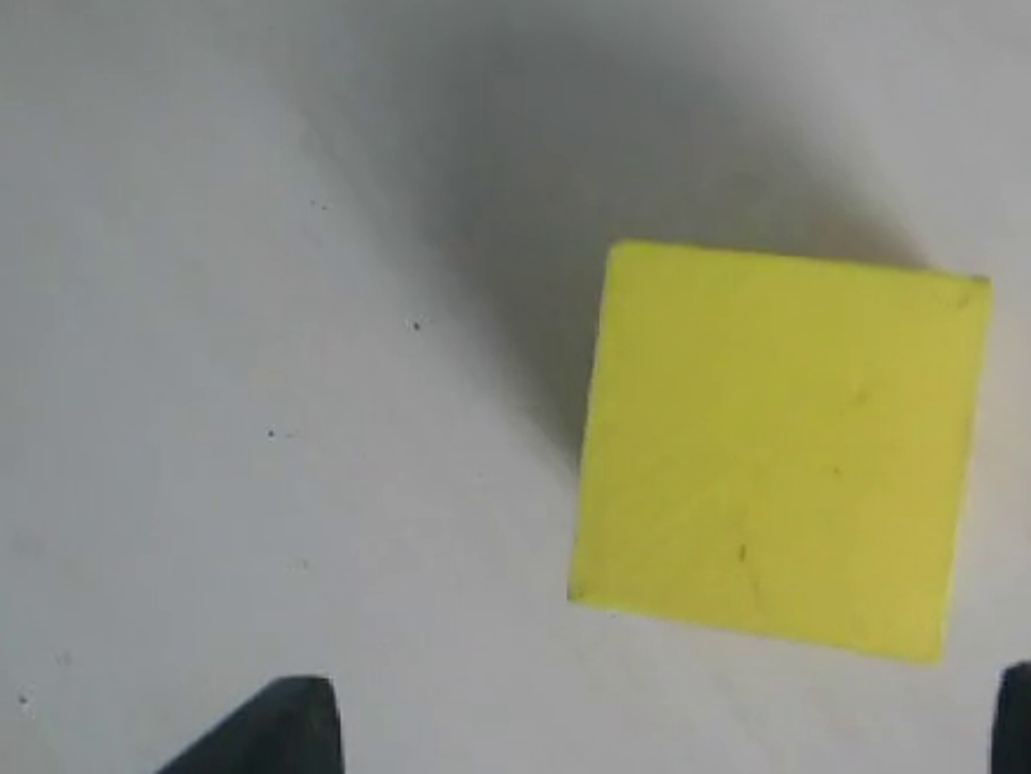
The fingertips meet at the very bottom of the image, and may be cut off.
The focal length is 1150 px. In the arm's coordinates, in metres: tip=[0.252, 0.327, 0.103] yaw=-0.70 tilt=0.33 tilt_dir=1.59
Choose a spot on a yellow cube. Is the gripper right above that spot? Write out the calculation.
Yellow cube: at (770, 448)
Spot straight below the gripper: (743, 615)
Error right in the picture ≈ 0.003 m
Error up in the picture ≈ 0.026 m
Picture right, in the arm's axes = (cos(yaw), sin(yaw)) = (cos(-0.70), sin(-0.70)) = (0.765, -0.644)
Picture up, in the arm's axes = (-sin(yaw), cos(yaw)) = (0.644, 0.765)
Move = error right × picture right + error up × picture up = 0.003 × (0.765, -0.644) + 0.026 × (0.644, 0.765) = (0.019, 0.018) m
Target = tip + move = (0.252, 0.327) + (0.019, 0.018) = (0.271, 0.345) m
Length of the move = √(0.019² + 0.018²) = 0.026 m
Lined up (within 0.02 m)? 0.026 ≥ 0.02, so no
